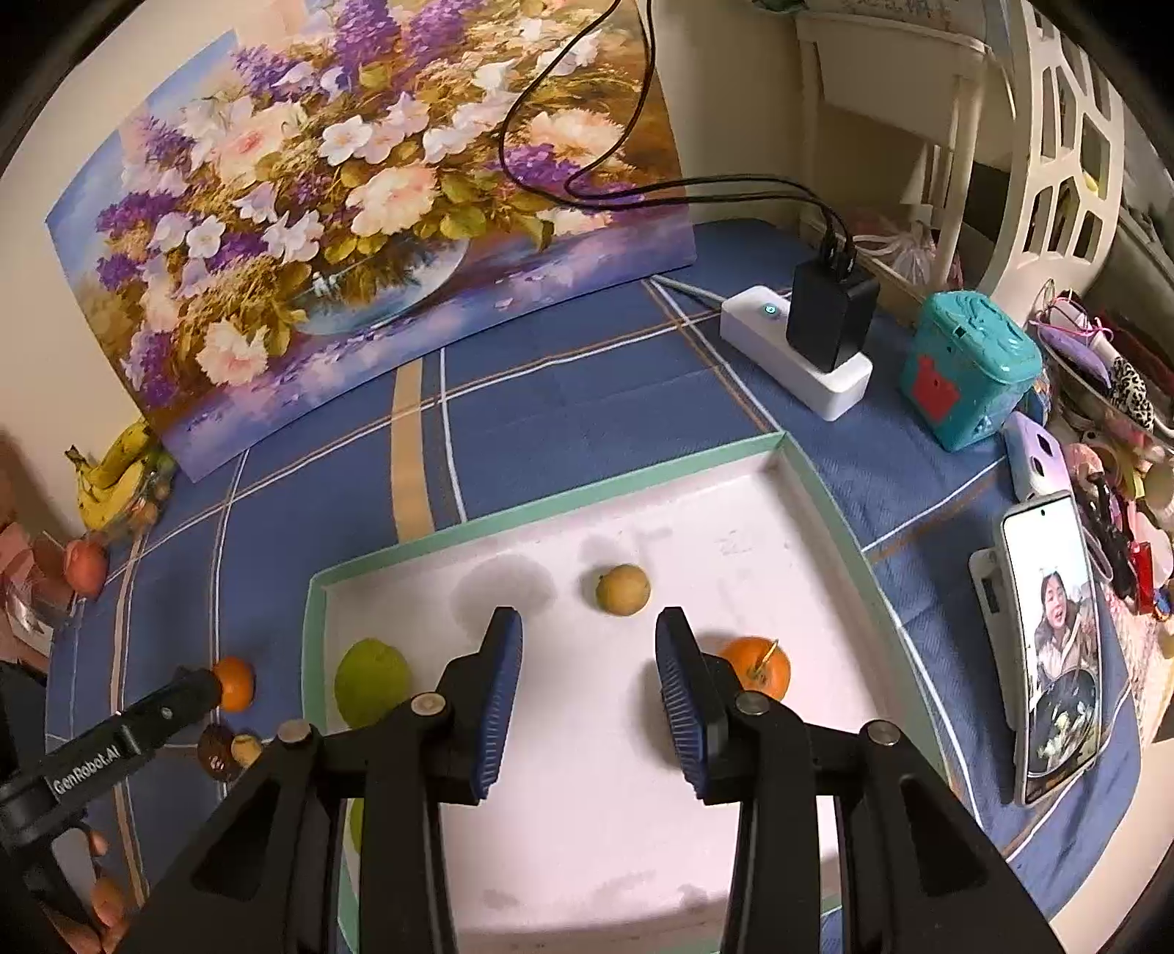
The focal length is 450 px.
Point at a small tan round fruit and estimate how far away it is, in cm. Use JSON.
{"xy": [621, 591], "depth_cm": 21.1}
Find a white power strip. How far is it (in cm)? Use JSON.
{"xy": [756, 316], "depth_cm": 28.5}
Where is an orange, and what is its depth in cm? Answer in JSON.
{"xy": [760, 667], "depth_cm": 16.6}
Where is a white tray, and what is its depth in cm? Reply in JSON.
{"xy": [593, 846], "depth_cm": 16.3}
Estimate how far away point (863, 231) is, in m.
0.35
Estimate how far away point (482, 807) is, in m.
0.18
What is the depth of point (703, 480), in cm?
24.5
